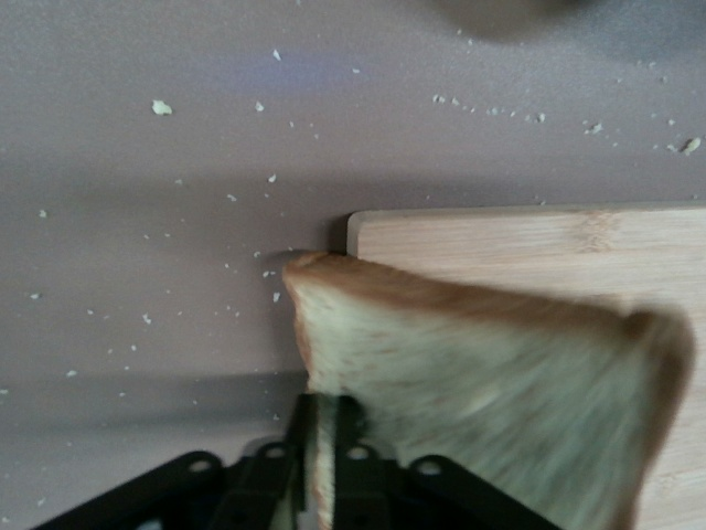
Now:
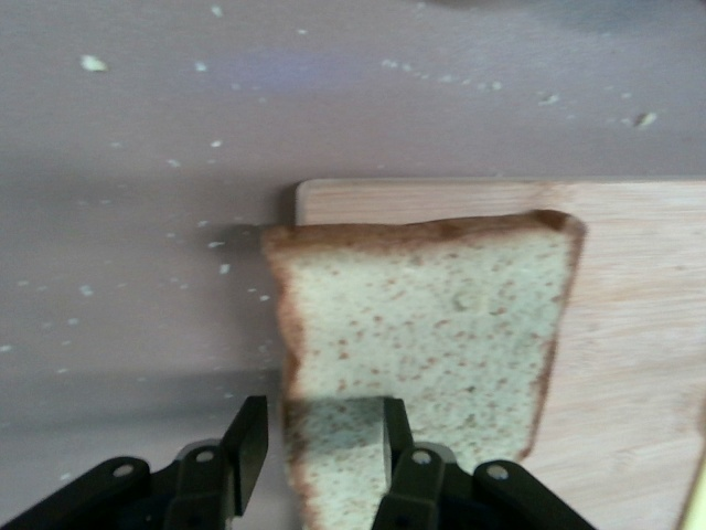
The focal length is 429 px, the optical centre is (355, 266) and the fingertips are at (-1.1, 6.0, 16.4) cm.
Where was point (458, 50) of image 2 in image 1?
[506, 83]
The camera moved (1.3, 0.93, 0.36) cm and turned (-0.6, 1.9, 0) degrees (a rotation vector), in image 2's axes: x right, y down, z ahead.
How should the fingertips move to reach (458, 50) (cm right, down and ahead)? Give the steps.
Same point in image 1: (506, 83)
Lens distortion: small
With the camera's turn undone = (506, 83) rotated by (0.6, -1.9, 0) degrees = (491, 80)
Disparity in x = 491 - 458 = 33 px
Pixels from centre = 491 - 355 = 136 px
Depth = (focal length * move right - pixels from centre * move ahead) / disparity = (429 * 1.3 - 136 * 0.36) / 33 = (557.7 - 48.96) / 33 = 508.74 / 33 = 15.4 cm
Right of the camera = (x - centre x) * depth / focal length = (458 - 355) * 15.4 / 429 = 3.7 cm
Down from the camera = (y - centre y) * depth / focal length = (50 - 266) * 15.4 / 429 = -7.8 cm
From the fingertips = (right, down, depth) - fingertips = (3.7, -7.8, 15.4) - (-1.1, 6.0, 16.4) = (4.8, -13.8, -1.0) cm
Is that point where the fingertips would close? no
